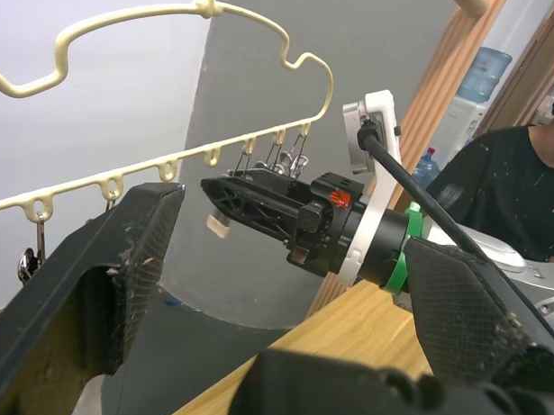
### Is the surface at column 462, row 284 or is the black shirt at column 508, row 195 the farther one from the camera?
The black shirt at column 508, row 195

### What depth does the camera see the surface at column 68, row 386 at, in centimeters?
Roughly 6.4 cm

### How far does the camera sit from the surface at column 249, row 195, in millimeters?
Roughly 207 mm

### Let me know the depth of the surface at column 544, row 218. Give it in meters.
Roughly 0.838 m

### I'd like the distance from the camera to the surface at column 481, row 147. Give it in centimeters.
Roughly 88.4 cm

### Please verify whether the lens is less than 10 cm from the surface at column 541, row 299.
No

